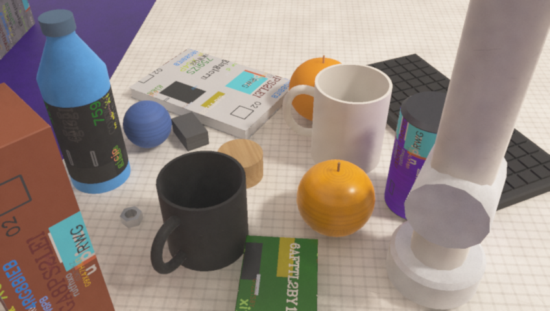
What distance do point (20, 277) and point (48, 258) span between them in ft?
0.069

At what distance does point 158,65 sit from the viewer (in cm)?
77.2

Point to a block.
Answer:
(190, 131)

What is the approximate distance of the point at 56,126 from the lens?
509 mm

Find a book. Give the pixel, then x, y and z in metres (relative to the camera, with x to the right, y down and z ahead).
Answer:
(215, 92), at (-0.080, -0.085, 0.686)

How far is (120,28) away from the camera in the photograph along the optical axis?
266.2 centimetres

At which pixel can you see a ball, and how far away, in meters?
(146, 124), 0.582 meters

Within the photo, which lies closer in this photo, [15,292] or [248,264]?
[15,292]

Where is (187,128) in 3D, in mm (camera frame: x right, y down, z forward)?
(-105, -32, 617)

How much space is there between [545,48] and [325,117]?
0.481 m

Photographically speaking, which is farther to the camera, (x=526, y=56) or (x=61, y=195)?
(x=61, y=195)

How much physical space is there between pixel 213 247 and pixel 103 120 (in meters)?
0.174

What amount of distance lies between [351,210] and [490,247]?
15.0 centimetres

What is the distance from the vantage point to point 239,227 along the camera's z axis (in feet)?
1.530

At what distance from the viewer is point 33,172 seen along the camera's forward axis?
0.321 meters

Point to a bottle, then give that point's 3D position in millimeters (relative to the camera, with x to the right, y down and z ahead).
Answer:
[81,107], at (-185, -46, 489)

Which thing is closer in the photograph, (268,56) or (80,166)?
(80,166)

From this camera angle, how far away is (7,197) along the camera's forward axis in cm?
31.6

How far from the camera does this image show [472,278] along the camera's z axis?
43.2 centimetres

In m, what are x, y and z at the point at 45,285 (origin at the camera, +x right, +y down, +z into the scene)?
(-0.167, 0.094, 0.372)

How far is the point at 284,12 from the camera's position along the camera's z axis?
3.007ft
